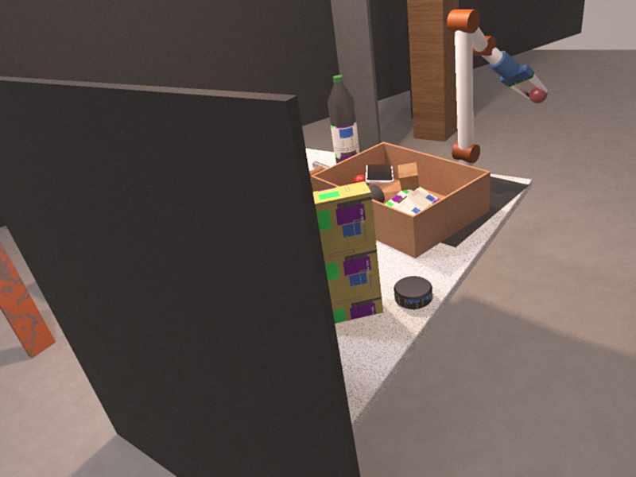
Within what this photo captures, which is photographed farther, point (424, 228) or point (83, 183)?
point (424, 228)

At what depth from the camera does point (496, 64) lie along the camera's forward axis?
1.613 meters

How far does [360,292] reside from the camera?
3.583ft

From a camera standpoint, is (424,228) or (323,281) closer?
(323,281)

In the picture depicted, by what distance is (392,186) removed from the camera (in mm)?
1633

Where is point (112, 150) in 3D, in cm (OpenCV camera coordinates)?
(-33.7, -14.4, 84.2)

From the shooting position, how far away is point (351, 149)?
5.795ft

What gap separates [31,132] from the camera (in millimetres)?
988

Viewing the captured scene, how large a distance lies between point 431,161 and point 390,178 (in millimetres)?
150

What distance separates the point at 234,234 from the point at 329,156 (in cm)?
122.7

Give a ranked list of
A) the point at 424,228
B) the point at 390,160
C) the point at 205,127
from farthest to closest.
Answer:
the point at 390,160, the point at 424,228, the point at 205,127

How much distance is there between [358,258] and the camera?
1.048 meters

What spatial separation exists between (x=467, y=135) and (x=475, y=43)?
10.45 inches

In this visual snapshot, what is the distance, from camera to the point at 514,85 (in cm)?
170.1

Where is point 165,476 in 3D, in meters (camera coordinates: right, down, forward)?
(-0.483, 0.755, 1.631)

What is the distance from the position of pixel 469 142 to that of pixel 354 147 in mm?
422

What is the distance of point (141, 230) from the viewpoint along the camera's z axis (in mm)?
924

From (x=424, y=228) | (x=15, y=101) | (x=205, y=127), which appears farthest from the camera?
(x=424, y=228)

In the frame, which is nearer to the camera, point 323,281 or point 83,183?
point 323,281

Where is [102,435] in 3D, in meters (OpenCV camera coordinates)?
(-0.760, 0.693, 1.811)

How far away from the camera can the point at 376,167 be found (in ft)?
5.108

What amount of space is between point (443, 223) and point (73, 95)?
2.888 ft

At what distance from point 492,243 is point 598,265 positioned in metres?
0.456
